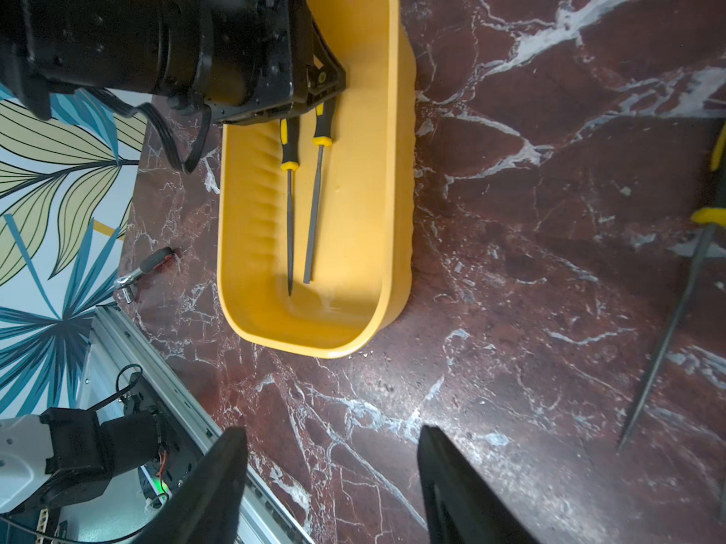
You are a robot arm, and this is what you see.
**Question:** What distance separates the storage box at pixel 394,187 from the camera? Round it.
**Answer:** The camera is 18 cm from the storage box at pixel 394,187.

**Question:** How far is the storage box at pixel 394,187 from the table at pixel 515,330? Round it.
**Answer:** It's about 11 cm.

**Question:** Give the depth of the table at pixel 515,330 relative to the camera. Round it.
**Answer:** It's roughly 20 cm from the lens.

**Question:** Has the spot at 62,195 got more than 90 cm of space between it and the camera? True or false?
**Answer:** False.

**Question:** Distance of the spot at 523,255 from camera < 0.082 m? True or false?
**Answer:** False.

